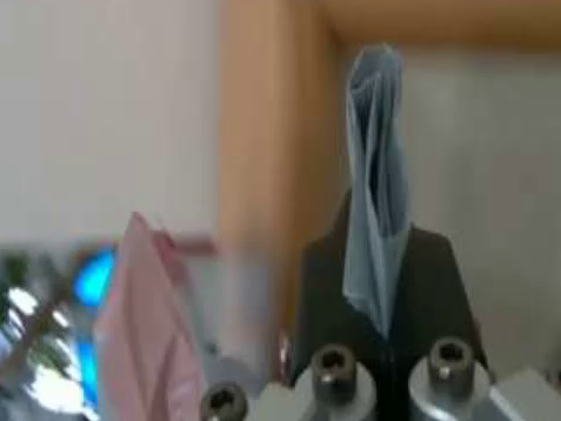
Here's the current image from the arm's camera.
Depth estimate for pixel (105, 45), please. Answer in m. Format: JSON

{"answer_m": 0.550}

Would you say pixel (46, 179) lies more than 0.33 metres from where the camera is? Format: JSON

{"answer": true}

Who is nearer to the camera, pixel (62, 97) or pixel (475, 4)? Format: JSON

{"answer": "pixel (475, 4)"}

What is the distance between the camera and pixel (172, 196) (m)? Format: JSON

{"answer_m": 0.660}

How far is pixel (172, 0) from where the picture was taken (m)? Format: JSON

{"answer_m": 0.537}

Depth to pixel (62, 112), please. Answer in m. Format: JSON

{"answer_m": 0.581}

Tell me how far it is between pixel (62, 112) and pixel (62, 97). Answer in m. Format: JSON

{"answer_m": 0.014}

